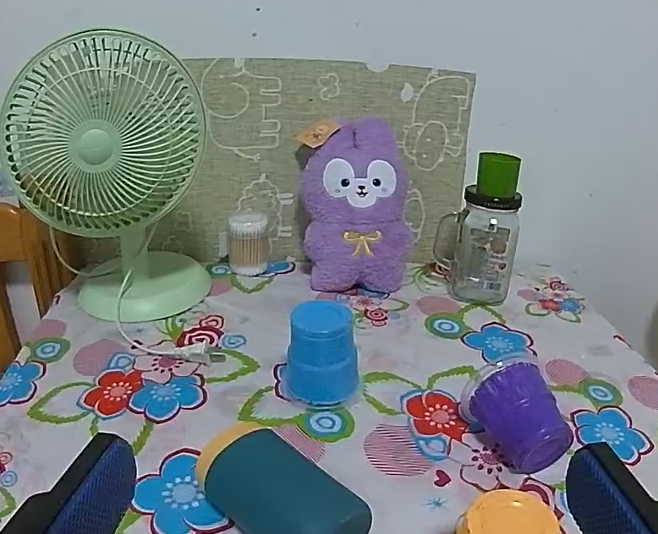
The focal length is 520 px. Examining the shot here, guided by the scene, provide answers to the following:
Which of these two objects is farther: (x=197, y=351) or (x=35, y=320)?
(x=35, y=320)

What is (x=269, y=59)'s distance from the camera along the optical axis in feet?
2.11

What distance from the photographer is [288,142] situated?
0.69 meters

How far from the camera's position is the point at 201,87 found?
64.8cm

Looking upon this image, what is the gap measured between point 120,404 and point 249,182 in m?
0.37

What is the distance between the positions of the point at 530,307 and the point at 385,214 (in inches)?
8.85

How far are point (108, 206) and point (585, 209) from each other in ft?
2.29

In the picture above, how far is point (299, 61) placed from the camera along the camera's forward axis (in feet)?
2.13

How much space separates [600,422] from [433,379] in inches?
6.70

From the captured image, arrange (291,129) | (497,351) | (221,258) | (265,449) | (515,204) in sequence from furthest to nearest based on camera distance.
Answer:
(221,258) → (291,129) → (515,204) → (497,351) → (265,449)

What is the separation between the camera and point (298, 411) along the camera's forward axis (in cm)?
44.4

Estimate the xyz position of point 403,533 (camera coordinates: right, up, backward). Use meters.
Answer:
(0.050, -0.182, -0.321)

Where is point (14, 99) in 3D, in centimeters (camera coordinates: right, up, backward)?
(-30.7, 16.6, -42.3)

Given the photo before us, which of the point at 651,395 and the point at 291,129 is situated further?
the point at 291,129

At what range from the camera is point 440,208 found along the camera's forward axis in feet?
2.45

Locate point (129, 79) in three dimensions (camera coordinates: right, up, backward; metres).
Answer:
(-0.188, 0.178, -0.444)

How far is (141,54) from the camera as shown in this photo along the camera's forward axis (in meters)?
0.44

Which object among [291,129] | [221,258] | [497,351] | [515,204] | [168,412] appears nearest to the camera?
[168,412]

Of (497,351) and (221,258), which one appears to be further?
(221,258)

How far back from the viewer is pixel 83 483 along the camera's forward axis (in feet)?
0.29

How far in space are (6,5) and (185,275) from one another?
1.543ft

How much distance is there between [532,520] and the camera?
23.8cm

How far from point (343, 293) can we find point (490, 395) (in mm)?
300
